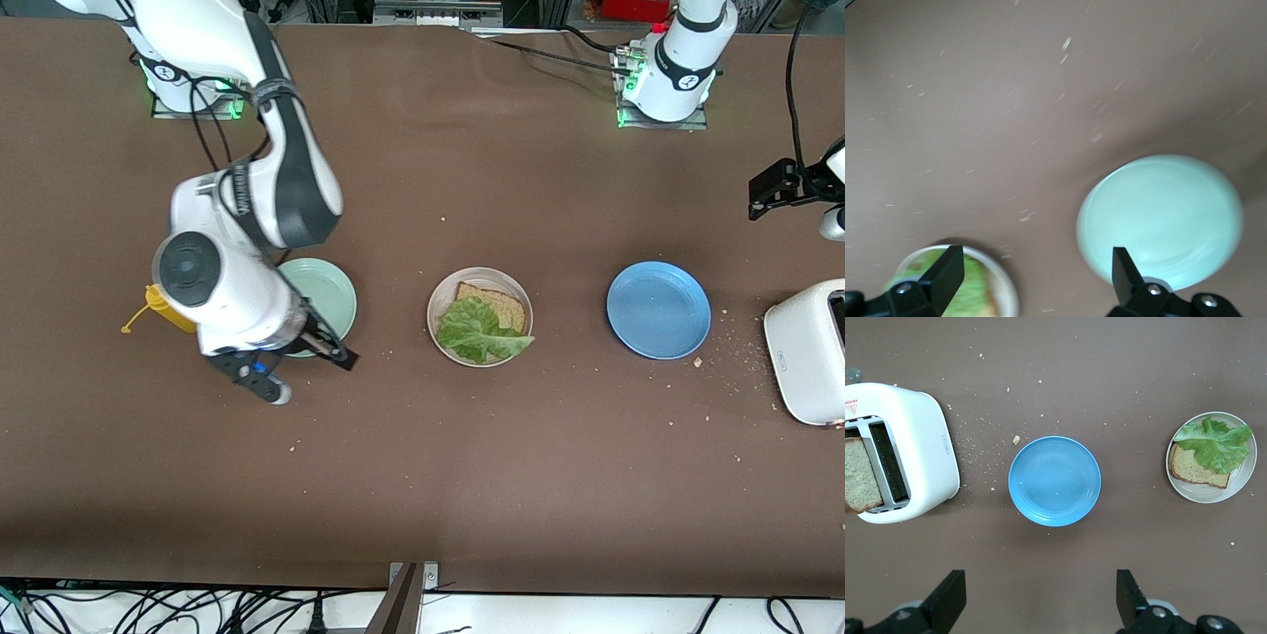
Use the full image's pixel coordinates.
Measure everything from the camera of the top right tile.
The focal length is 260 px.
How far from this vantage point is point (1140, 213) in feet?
1.17

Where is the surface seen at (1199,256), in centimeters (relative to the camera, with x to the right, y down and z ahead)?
(19.8, 13.6, 35.4)

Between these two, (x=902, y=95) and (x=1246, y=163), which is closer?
(x=1246, y=163)

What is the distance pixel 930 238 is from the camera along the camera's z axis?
0.42 meters

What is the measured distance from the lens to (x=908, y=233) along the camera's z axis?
424mm

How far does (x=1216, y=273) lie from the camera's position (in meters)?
0.37

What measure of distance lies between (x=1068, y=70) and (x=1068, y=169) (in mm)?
131

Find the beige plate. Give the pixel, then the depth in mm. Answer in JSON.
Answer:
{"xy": [1003, 284], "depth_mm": 409}

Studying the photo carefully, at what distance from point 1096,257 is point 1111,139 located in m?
0.17

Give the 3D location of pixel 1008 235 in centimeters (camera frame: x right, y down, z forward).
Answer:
(-7.7, 12.0, 39.9)

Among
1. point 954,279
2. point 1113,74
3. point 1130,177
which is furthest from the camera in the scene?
point 1130,177

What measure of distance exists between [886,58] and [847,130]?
0.436 feet

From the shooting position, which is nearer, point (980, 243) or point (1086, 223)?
point (1086, 223)

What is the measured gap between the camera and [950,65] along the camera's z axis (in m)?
0.34

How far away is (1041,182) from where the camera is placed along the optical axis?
36.7cm

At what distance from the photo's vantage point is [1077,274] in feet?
1.32

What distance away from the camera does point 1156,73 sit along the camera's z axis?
0.31m

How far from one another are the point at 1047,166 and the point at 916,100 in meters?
0.21
